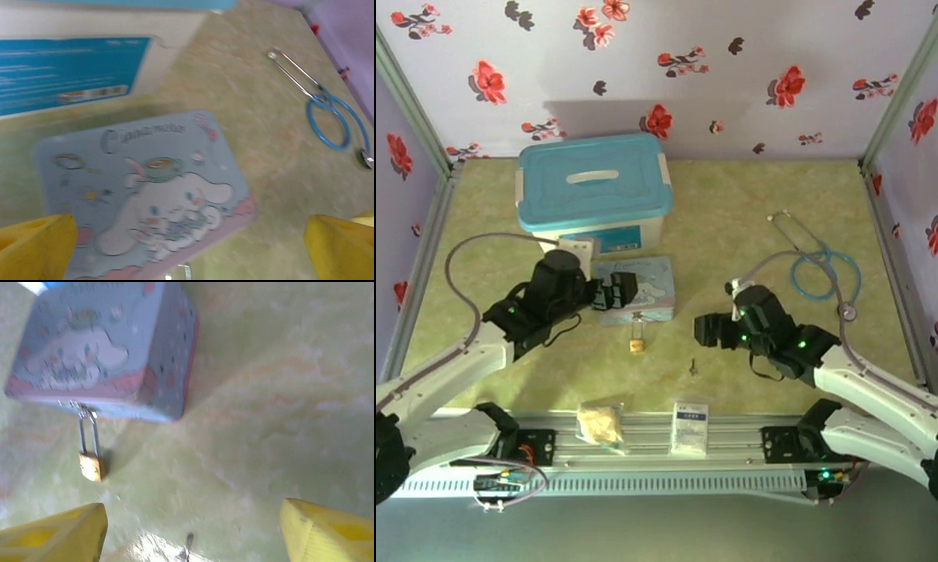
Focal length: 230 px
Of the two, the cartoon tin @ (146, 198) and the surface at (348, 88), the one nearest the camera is the cartoon tin @ (146, 198).
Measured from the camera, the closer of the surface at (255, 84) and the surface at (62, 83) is the surface at (62, 83).
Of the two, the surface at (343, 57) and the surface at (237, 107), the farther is the surface at (343, 57).
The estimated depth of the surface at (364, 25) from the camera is 61.1 cm.
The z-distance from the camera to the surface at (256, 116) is 40.4 cm.
